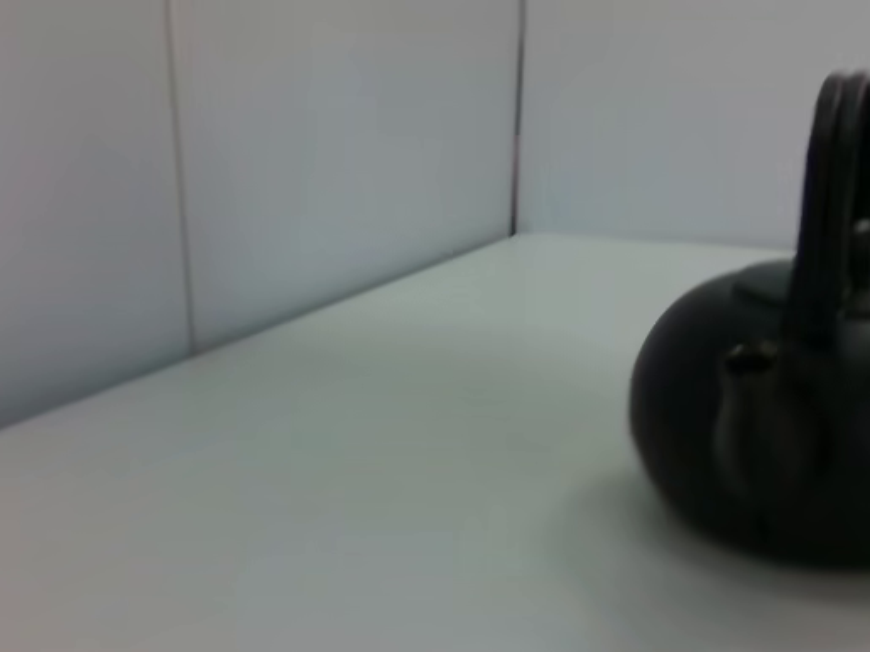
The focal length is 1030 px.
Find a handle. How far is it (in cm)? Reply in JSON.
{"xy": [838, 257], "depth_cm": 31.1}
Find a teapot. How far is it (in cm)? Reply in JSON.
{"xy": [759, 375], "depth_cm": 27.0}
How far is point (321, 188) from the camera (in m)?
0.698
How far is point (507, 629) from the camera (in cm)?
32.3
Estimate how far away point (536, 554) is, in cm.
36.7
